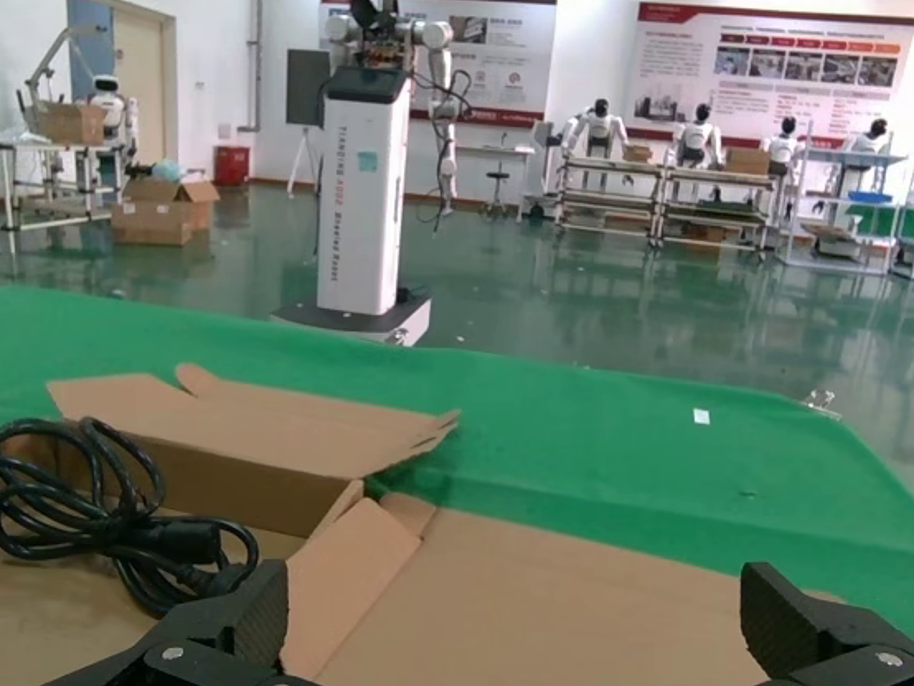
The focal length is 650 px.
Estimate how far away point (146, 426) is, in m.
0.49
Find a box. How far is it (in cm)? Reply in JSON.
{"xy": [162, 213], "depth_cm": 471.1}
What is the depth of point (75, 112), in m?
4.52
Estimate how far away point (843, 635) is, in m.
0.12
